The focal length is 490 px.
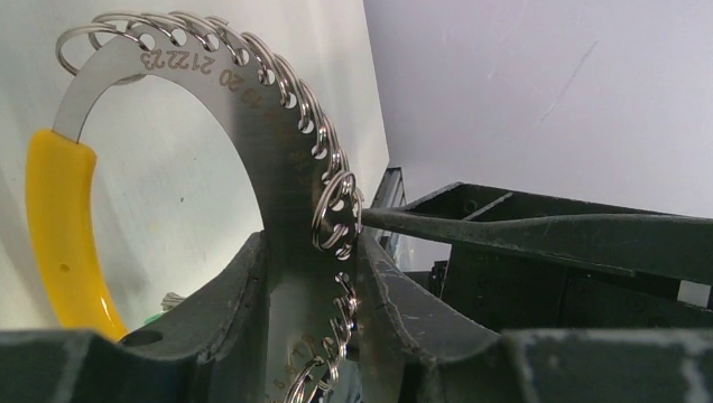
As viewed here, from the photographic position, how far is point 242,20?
298 millimetres

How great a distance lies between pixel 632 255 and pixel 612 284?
0.022 metres

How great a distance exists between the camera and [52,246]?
0.459 feet

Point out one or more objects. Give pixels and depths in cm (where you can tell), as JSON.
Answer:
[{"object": "yellow grip", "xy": [61, 218], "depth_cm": 14.1}, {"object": "keyring", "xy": [178, 62]}]

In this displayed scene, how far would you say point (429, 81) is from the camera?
0.754 m

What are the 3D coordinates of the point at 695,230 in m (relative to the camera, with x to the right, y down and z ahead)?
(0.112, 0.009, 0.168)

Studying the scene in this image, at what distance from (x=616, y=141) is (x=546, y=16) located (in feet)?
0.698

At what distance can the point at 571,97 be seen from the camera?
726 millimetres

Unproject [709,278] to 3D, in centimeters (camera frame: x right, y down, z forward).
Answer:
(11.4, 2.5, 16.5)

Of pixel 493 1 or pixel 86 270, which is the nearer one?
pixel 86 270

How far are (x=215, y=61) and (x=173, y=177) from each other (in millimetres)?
113

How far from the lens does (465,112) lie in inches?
30.10

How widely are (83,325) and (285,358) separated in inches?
2.56

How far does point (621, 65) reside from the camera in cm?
69.5

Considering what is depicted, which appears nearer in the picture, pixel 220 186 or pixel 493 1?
pixel 220 186

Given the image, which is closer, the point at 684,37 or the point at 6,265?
the point at 6,265

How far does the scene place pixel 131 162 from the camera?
0.189 meters

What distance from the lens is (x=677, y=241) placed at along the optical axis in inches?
6.65
